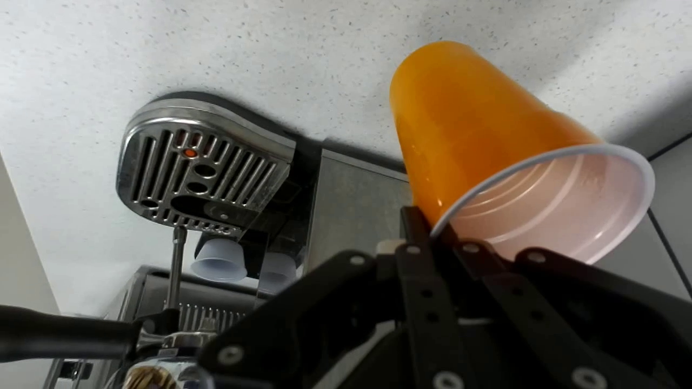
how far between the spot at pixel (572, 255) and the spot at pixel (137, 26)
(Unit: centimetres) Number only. 31.8
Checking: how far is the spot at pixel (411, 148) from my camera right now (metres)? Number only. 0.174
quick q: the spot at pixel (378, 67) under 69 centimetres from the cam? Yes
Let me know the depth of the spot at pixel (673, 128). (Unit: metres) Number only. 0.387
